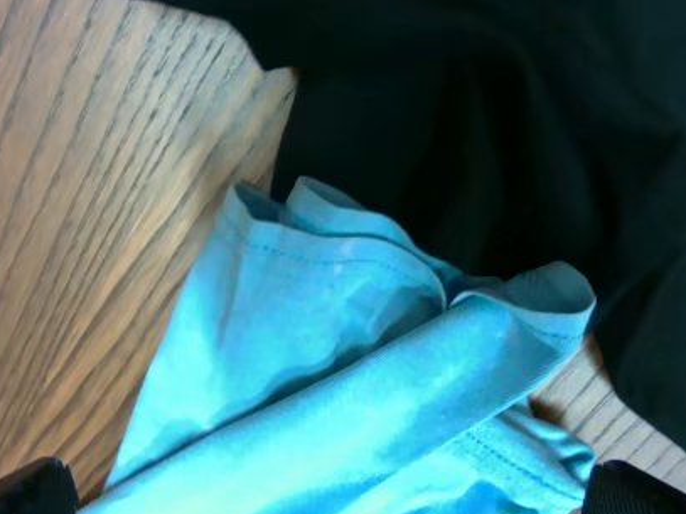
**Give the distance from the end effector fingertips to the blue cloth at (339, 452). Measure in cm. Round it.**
Approx. 12 centimeters.

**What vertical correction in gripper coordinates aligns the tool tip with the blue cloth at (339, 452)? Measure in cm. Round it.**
7 centimeters down.

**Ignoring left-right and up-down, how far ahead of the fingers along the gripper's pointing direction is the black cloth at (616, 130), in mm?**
Approx. 92 millimeters.

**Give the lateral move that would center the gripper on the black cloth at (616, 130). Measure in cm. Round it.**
8 centimeters right.

